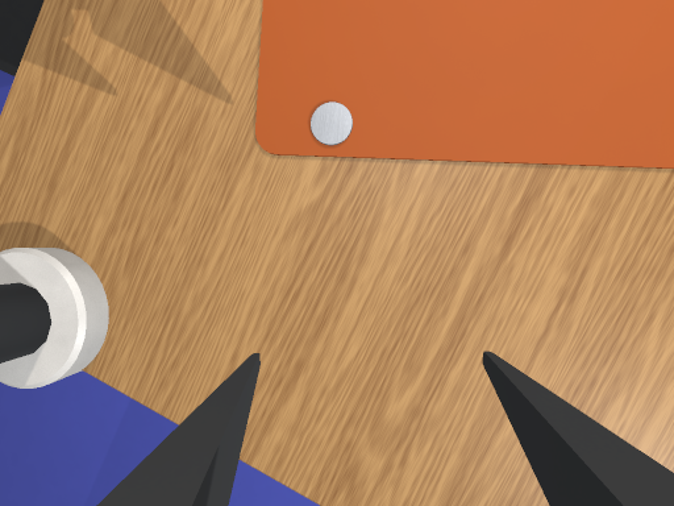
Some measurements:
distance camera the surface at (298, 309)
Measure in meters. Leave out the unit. 0.239
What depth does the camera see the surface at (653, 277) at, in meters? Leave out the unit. 0.211
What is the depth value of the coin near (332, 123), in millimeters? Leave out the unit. 230
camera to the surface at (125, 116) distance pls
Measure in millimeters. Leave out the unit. 253
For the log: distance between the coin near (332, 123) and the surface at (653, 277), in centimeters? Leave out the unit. 19.9
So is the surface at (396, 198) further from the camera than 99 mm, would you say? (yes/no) yes
